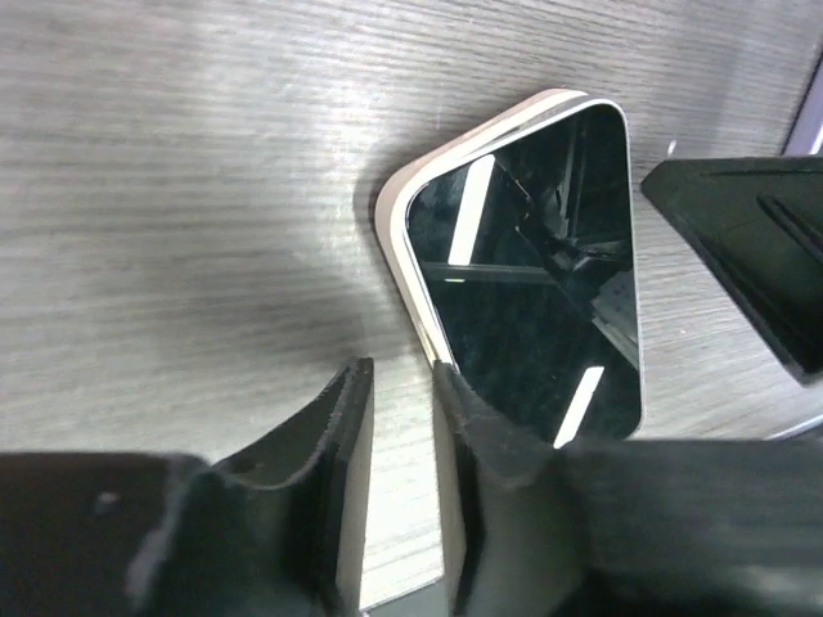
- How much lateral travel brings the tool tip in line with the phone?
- 1.1 in right
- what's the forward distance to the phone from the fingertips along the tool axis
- Around 1.0 in
